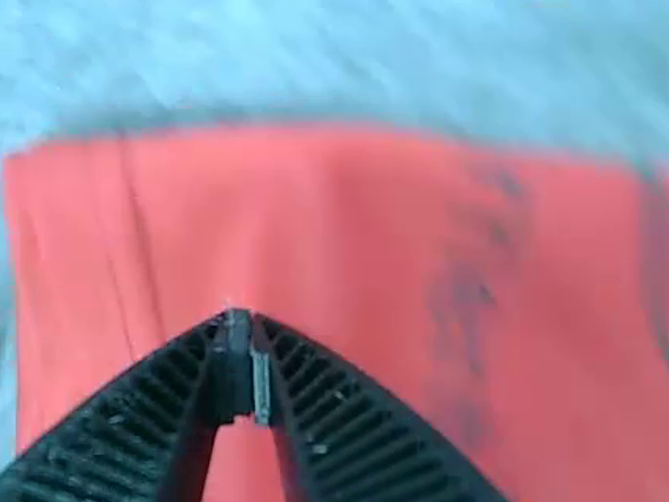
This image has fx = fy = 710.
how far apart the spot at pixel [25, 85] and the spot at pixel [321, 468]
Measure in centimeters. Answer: 8.7 cm
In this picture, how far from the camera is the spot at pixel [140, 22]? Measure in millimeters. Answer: 125 mm
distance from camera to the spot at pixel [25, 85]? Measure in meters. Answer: 0.126 m
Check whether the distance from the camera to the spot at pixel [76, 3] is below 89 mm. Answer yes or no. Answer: no
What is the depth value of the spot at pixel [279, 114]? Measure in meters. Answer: 0.132 m
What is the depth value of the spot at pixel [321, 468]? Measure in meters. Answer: 0.090 m
